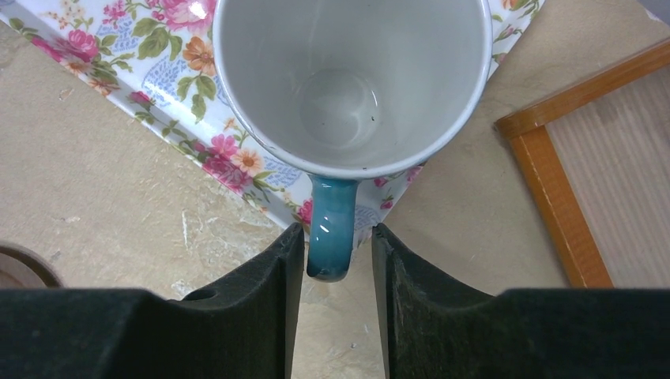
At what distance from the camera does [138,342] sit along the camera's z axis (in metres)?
0.033

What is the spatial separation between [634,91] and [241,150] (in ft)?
0.813

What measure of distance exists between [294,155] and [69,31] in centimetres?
18.5

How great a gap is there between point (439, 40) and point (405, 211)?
11.0cm

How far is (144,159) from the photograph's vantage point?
0.197 meters

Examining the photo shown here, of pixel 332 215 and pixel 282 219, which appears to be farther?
pixel 282 219

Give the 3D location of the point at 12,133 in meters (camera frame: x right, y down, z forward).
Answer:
(-0.186, -0.035, 0.192)

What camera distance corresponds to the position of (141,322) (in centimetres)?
3.3

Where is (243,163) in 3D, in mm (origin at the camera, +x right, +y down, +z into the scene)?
(-56, -18, 198)

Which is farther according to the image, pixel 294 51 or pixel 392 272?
pixel 294 51

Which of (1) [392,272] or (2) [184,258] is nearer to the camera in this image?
(1) [392,272]

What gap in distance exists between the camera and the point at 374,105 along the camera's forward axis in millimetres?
185

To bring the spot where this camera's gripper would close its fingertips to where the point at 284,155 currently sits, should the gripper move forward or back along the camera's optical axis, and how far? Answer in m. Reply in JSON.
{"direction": "back", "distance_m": 0.052}

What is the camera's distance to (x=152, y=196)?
7.79 inches

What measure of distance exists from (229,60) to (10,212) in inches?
7.41

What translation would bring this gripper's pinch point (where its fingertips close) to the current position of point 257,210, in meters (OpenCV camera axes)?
(-0.048, -0.006, 0.053)

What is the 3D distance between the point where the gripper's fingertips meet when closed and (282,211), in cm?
5.6

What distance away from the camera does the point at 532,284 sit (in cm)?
21.5

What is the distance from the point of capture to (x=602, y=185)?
0.707 ft

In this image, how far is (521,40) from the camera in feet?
0.695

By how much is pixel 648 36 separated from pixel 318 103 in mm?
219

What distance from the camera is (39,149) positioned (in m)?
0.193

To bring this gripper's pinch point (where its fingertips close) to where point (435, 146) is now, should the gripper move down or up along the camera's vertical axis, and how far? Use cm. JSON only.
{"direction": "up", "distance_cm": 2.9}

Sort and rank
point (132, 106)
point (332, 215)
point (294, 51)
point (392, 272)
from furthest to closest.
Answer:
point (132, 106)
point (294, 51)
point (332, 215)
point (392, 272)

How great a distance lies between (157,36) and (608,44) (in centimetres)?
27.6

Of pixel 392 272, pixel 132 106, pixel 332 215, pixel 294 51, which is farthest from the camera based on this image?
pixel 132 106

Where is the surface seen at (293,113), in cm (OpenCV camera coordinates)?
(-2.4, -4.2, 17.5)
